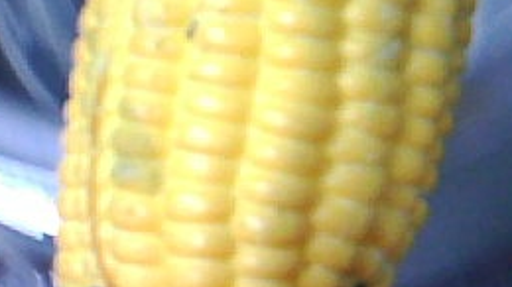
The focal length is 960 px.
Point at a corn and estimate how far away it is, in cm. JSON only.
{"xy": [268, 52], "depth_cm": 9.6}
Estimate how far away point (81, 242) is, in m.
0.11
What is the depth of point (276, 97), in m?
0.10
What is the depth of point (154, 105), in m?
0.10
